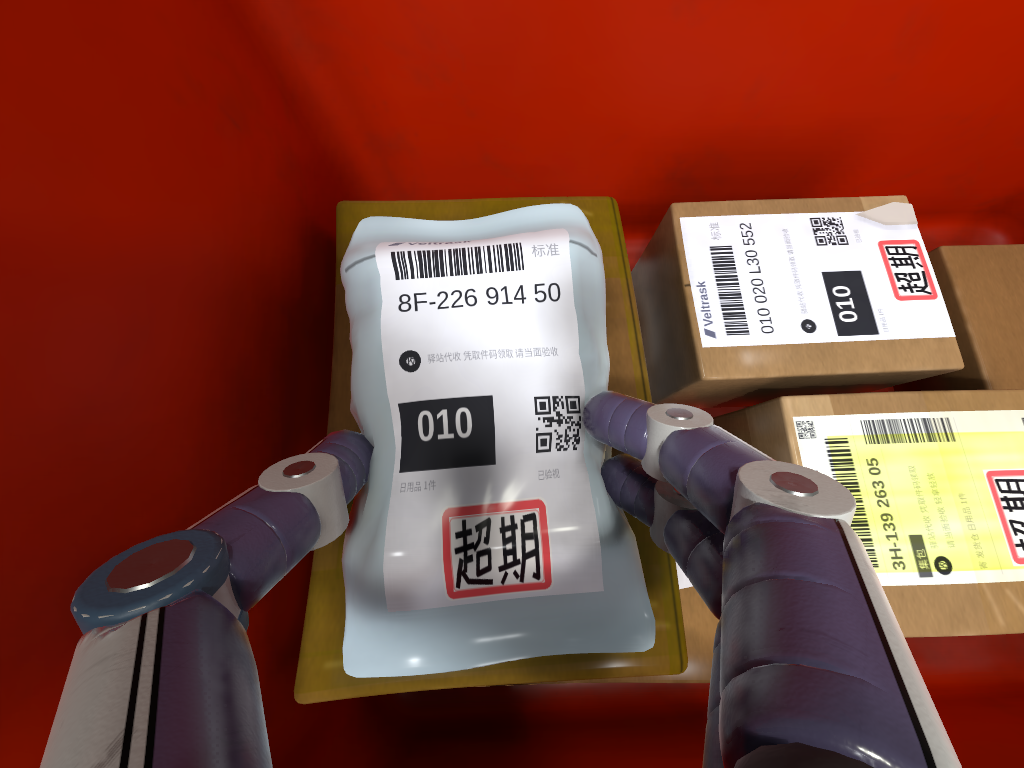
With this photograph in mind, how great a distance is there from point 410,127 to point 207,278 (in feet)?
0.473

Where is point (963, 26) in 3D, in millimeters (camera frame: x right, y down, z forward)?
(210, -167, 183)

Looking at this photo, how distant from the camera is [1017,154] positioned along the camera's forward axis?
25.2 centimetres

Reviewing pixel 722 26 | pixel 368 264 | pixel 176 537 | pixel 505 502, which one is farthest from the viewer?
pixel 722 26

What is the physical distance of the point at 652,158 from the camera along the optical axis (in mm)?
242

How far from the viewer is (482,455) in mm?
116

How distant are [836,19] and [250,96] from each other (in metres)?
0.257

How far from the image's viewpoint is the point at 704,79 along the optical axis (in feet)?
0.654

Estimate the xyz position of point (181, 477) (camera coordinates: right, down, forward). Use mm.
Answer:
(-98, 28, 116)

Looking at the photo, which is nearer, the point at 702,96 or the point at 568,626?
the point at 568,626

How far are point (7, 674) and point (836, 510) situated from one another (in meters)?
0.156

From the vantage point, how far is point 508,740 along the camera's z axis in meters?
0.207

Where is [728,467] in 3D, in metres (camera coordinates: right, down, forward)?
(0.044, 0.017, 0.079)

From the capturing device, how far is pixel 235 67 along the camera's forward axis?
0.149 metres

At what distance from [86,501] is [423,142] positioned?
8.60 inches

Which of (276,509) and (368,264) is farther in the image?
(368,264)

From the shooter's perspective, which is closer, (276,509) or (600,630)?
(276,509)

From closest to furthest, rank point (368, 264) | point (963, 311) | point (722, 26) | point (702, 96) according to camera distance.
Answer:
point (368, 264), point (722, 26), point (702, 96), point (963, 311)

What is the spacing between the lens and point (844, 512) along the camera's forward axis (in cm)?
6.3

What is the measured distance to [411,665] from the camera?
0.389ft

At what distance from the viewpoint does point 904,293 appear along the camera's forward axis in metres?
0.205

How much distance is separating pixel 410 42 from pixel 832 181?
279 mm

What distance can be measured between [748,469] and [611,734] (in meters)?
0.215
